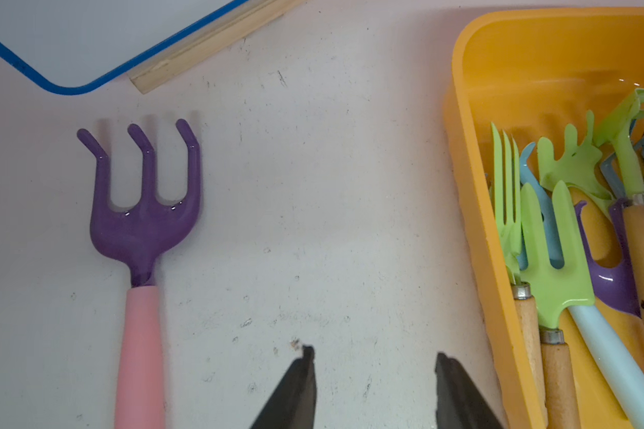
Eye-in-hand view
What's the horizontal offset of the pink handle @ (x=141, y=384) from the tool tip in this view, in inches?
Just about 5.4 in left.
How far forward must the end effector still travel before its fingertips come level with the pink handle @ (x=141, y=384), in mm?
Around 69 mm forward.
